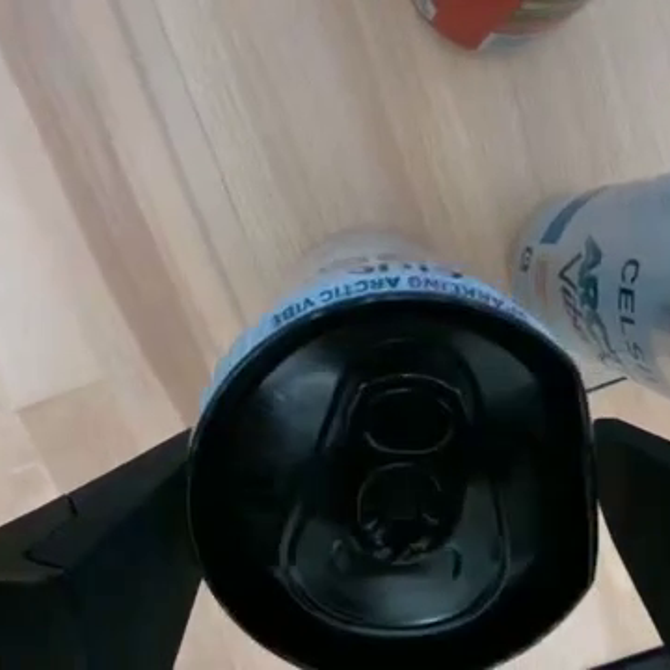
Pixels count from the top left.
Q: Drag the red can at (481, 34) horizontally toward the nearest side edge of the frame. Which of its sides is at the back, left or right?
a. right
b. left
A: b
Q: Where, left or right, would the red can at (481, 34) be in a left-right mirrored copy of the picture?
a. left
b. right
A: a
